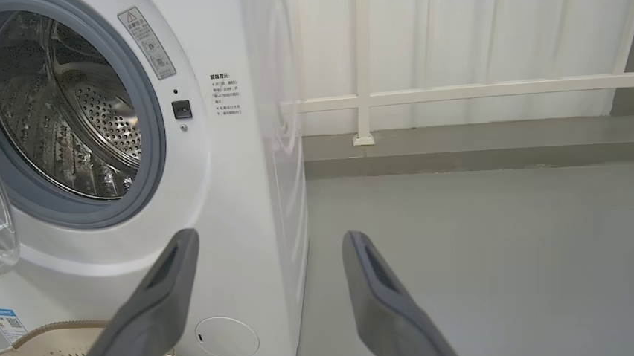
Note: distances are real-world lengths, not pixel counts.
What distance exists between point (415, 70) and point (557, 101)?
0.47 m

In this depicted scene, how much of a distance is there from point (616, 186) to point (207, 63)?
1.08 metres

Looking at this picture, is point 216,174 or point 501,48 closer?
point 216,174

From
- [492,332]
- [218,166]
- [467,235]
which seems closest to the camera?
[218,166]

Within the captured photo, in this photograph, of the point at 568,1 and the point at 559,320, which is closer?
the point at 559,320

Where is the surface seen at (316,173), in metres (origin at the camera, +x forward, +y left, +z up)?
(1.178, 0.004, 0.014)

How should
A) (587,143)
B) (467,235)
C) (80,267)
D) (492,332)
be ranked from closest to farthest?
(80,267) → (492,332) → (467,235) → (587,143)

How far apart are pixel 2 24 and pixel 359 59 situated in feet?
2.99

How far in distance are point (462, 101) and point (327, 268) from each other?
2.576 ft

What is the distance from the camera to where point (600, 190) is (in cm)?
100.4

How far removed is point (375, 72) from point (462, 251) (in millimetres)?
617

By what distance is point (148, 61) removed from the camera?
38.1 centimetres

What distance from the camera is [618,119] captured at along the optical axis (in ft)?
4.02

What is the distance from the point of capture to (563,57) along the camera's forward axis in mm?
1141

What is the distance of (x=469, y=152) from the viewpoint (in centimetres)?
113.6

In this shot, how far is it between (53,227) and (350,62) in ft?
3.08

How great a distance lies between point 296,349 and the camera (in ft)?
2.03

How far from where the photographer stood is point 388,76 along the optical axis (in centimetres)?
119.5

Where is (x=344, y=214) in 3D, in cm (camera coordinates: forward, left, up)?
(100.7, -6.9, -9.8)

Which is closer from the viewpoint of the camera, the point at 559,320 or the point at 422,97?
the point at 559,320

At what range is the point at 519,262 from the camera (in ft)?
2.60

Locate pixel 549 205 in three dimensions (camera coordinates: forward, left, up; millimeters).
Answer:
(966, -555, -67)

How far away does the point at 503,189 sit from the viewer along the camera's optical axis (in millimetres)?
1057
